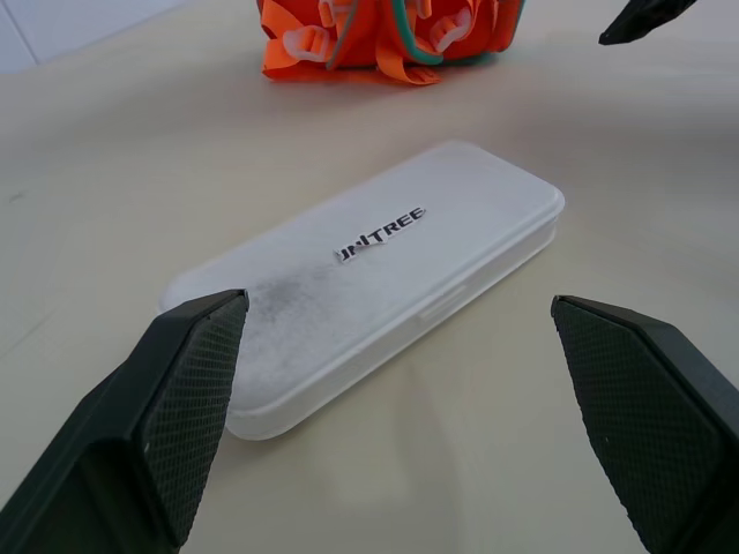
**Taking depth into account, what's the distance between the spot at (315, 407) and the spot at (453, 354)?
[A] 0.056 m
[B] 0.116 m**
A

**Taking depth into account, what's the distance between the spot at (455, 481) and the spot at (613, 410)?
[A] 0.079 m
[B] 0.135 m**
A

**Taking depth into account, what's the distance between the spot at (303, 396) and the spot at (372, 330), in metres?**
0.031 m

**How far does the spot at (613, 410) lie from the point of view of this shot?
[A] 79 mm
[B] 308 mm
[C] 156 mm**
A

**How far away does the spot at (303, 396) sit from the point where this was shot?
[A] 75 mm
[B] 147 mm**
B

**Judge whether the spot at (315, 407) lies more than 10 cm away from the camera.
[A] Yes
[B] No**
A

